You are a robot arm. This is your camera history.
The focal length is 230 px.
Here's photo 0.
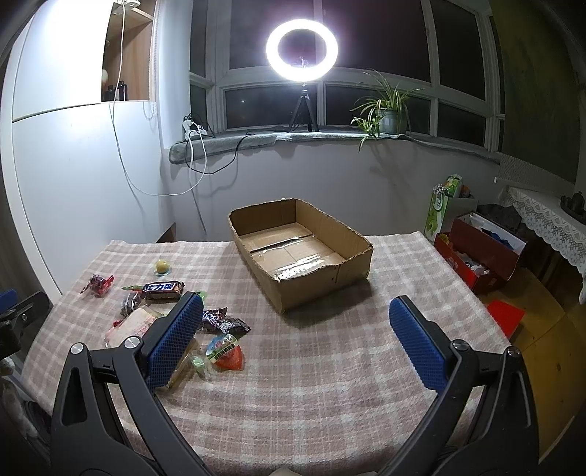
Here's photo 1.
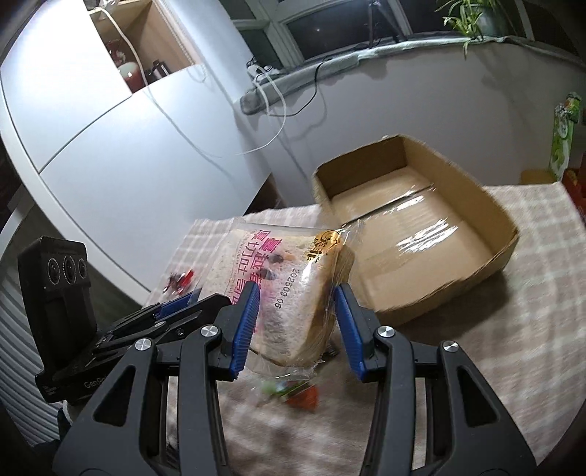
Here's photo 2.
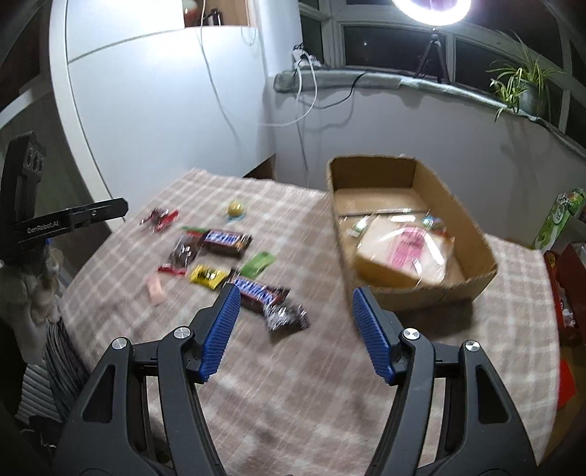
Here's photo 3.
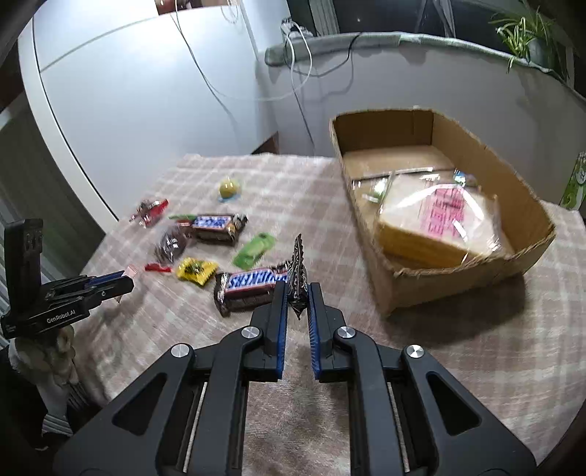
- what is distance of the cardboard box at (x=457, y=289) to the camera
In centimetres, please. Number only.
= 11.6
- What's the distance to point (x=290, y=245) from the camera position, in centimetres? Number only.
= 21.9
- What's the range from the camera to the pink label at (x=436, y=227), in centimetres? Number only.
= 14.1
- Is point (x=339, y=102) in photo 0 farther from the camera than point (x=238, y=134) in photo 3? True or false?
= true
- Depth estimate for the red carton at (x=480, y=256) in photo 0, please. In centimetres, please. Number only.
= 58.8
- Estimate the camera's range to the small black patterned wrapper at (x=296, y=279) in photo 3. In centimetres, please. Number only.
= 11.9
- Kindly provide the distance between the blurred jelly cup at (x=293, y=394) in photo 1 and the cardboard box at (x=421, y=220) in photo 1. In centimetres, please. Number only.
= 24.8
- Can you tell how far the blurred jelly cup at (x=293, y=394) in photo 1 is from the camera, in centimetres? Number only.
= 16.9
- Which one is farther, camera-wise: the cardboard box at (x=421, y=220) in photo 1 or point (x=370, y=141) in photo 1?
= point (x=370, y=141) in photo 1
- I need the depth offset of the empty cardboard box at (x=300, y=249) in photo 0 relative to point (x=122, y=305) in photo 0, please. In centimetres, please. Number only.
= 16.7
